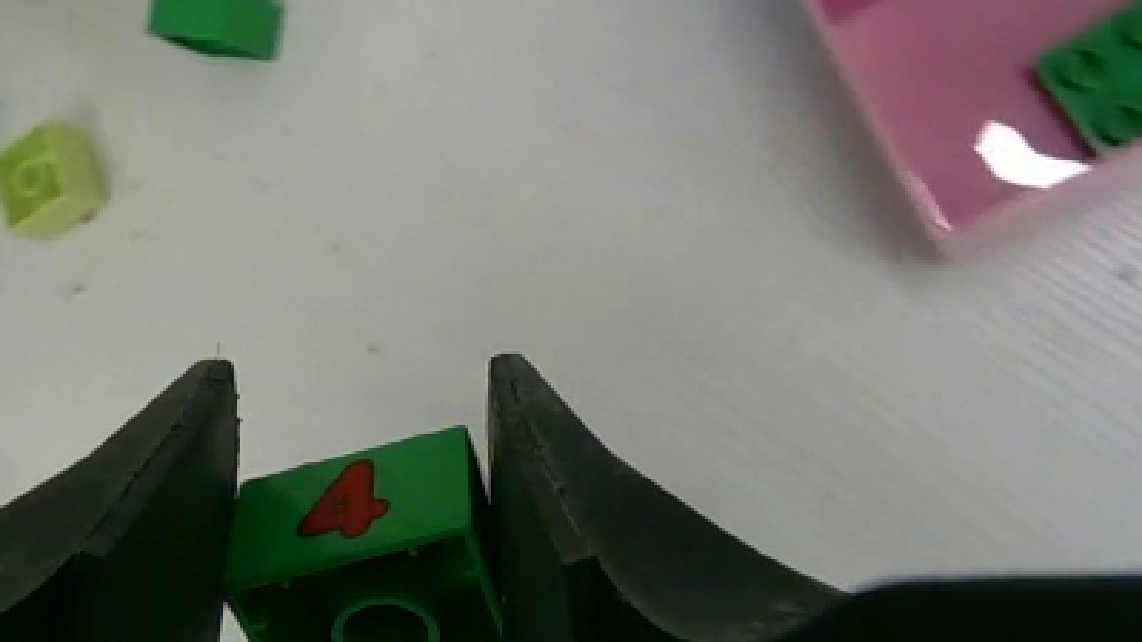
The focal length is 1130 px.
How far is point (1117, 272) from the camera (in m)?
0.266
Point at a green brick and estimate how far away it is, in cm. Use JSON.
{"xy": [364, 600], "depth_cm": 13.2}
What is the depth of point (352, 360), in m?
0.360
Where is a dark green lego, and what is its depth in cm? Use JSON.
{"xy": [218, 15], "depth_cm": 36.1}
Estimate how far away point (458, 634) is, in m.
0.143
